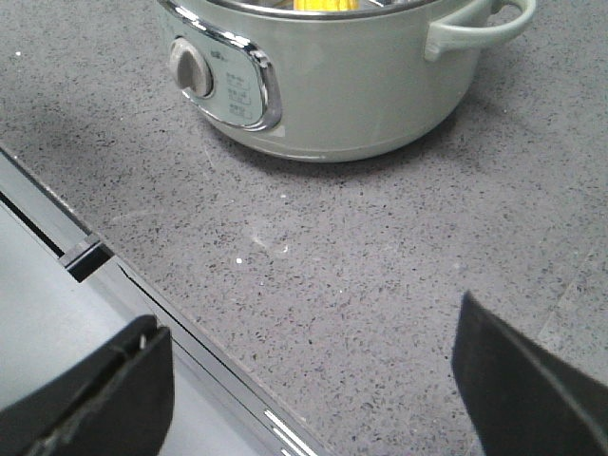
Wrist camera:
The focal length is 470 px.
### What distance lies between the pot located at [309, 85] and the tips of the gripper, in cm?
20.1 cm

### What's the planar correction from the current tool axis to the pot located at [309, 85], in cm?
0.1 cm right, 4.6 cm up

